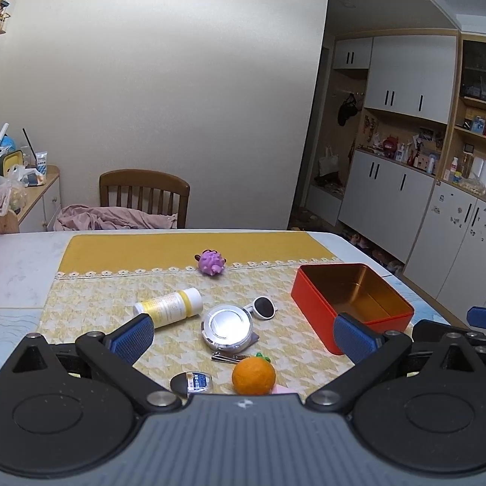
which is deeper the wooden chair located at column 144, row 198 or the empty red tin located at column 353, row 299
A) the empty red tin
B) the wooden chair
B
the yellow placemat located at column 172, row 247 vs the round silver case located at column 227, row 326, which is further away
A) the yellow placemat
B) the round silver case
A
Does a 11 cm opening suffice to grasp the purple toy located at column 211, row 263 across its width?
A) Yes
B) No
A
What width must the gripper clear to close on the round silver case located at column 227, row 326?
A) 1 cm
B) 4 cm
C) 8 cm
D) 2 cm
C
What is the direct line distance between the orange toy located at column 253, row 376 and the empty red tin located at column 353, row 299?
A) 37 cm
B) 20 cm
A
